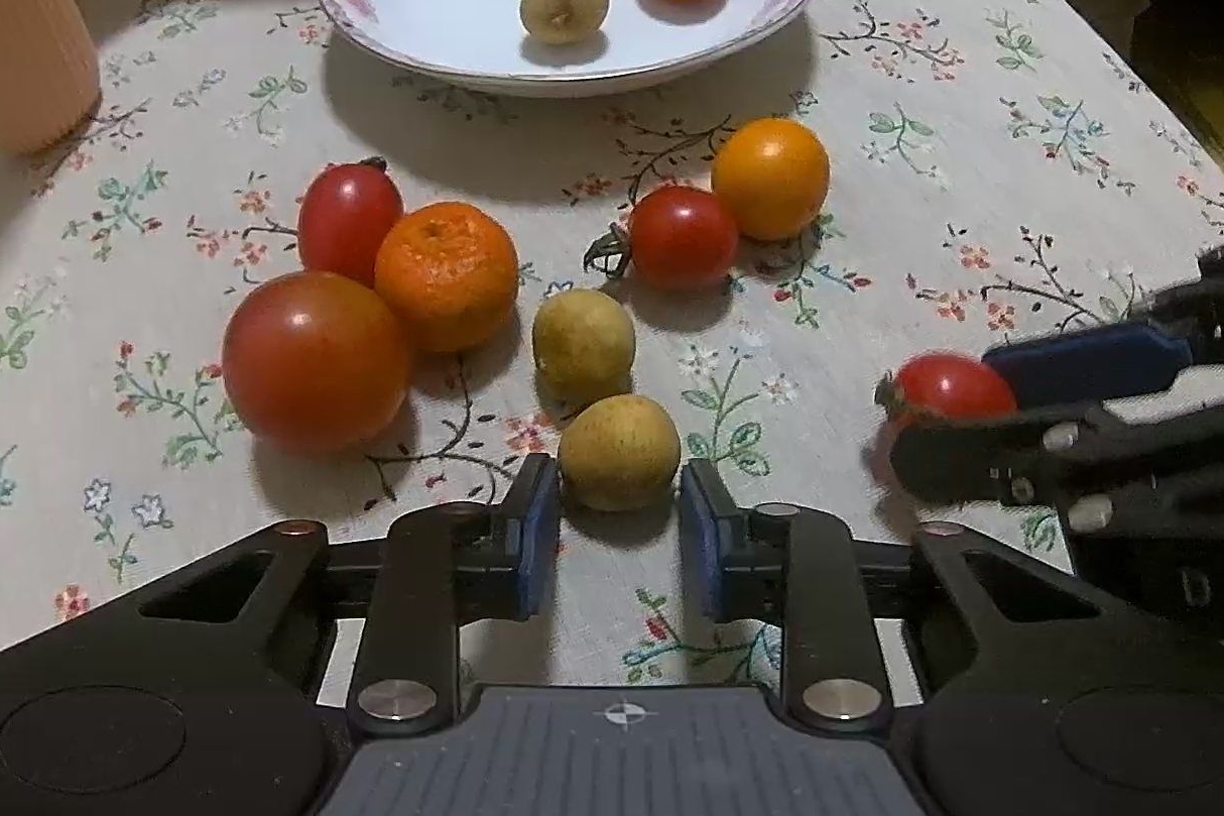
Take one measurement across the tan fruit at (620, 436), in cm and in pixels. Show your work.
Actual size ~ 2.5 cm
Endpoints: (620, 394), (620, 512)
Apparent size = 512 - 394 = 118 px
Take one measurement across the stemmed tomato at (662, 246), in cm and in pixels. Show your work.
Actual size ~ 2.6 cm
Endpoints: (653, 287), (676, 185)
Apparent size = sqrt((676 - 653)**2 + (287 - 185)**2) = 105 px
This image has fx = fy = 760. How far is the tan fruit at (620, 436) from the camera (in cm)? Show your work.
Distance = focal length * actual size / apparent size = 760 * 2.5 / 118 = 16.1 cm
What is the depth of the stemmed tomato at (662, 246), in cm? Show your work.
Distance = focal length * actual size / apparent size = 760 * 2.6 / 105 = 18.8 cm
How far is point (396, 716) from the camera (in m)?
0.056
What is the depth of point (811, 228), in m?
0.210
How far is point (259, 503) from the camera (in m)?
0.160
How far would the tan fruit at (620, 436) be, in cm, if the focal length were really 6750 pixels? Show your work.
Distance = focal length * actual size / apparent size = 6750 * 2.5 / 118 = 143.0 cm
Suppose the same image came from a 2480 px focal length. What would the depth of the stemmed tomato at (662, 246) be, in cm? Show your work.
Distance = focal length * actual size / apparent size = 2480 * 2.6 / 105 = 61.4 cm
